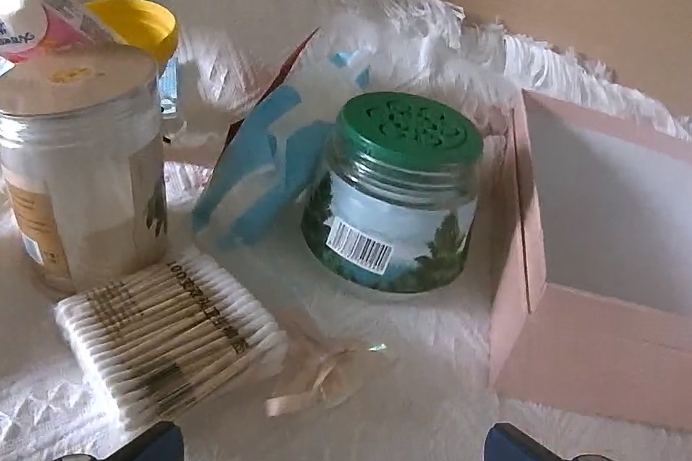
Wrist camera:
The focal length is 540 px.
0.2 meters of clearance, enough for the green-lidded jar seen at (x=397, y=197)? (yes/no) Yes
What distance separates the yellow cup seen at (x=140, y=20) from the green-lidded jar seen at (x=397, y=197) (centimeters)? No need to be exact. approx 19 centimeters
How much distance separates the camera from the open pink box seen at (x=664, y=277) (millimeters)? Approximately 304 millimeters.
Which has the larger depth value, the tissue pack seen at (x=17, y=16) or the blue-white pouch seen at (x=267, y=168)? The farther one is the blue-white pouch.
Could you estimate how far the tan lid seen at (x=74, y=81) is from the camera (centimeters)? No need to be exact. It's 18 centimeters away.
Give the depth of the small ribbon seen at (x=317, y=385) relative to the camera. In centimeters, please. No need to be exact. 21 centimeters from the camera.
